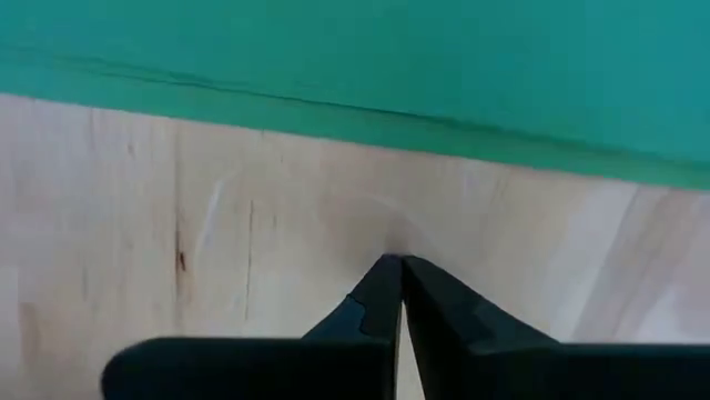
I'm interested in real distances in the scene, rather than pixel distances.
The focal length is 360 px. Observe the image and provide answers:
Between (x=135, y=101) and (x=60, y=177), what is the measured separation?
0.029 meters

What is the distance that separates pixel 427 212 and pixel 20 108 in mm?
102

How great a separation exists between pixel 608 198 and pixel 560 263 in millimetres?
19

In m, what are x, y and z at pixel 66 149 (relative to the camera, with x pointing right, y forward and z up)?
(-0.073, 0.088, 0.014)

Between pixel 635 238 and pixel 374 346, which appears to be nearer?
pixel 374 346

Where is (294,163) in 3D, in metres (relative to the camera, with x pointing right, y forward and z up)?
(-0.015, 0.087, 0.010)

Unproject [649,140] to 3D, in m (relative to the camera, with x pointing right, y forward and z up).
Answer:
(0.069, 0.085, 0.015)

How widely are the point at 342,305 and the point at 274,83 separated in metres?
0.053

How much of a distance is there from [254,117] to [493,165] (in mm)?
58

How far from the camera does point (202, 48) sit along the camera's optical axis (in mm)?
83

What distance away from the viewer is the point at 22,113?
0.087 meters

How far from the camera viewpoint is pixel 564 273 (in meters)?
0.092

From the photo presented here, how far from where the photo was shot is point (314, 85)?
8.4cm

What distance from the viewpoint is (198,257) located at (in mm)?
95

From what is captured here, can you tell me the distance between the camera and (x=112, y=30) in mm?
83

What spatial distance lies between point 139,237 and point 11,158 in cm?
3.6

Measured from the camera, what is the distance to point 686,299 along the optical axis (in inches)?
3.65

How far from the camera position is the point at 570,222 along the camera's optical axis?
0.088 meters

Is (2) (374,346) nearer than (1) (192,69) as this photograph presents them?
Yes

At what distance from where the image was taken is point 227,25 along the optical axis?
0.082 m

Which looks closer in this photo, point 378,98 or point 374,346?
point 374,346
